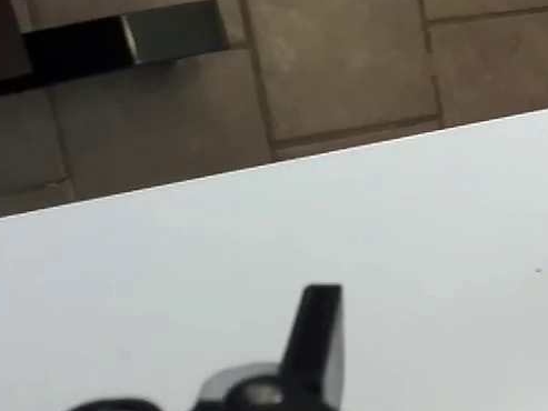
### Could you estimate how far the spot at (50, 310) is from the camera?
53.8 cm

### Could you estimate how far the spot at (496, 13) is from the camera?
128.1 cm

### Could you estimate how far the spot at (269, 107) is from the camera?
120.3 cm

